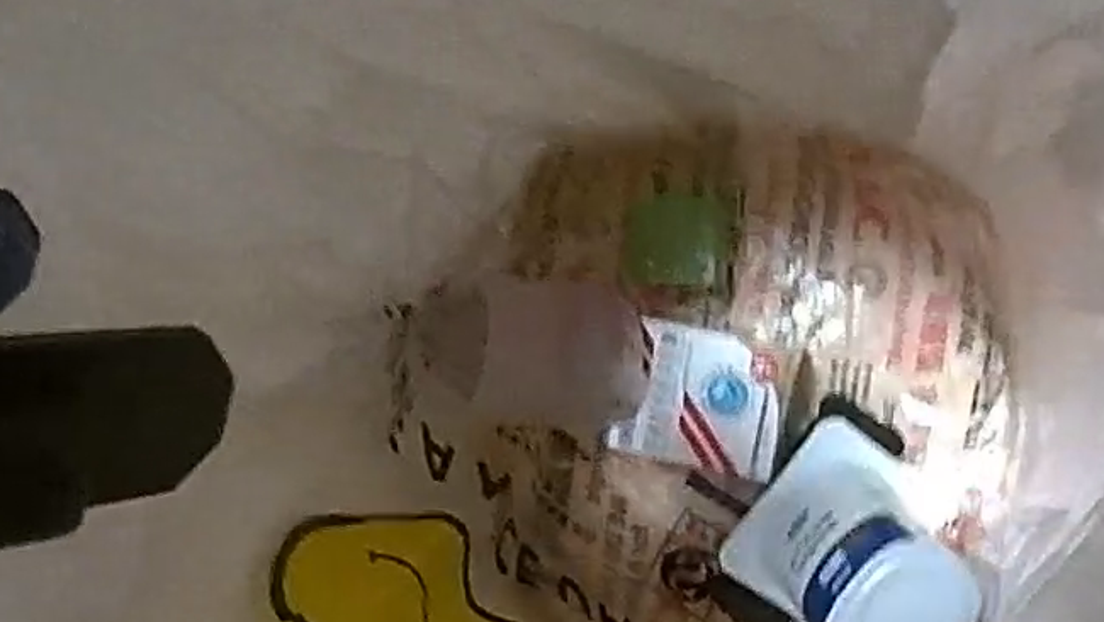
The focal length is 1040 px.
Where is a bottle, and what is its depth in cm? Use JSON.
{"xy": [557, 357], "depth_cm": 34.3}
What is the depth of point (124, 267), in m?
0.190
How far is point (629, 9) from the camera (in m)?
0.228
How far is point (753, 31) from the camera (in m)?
0.236
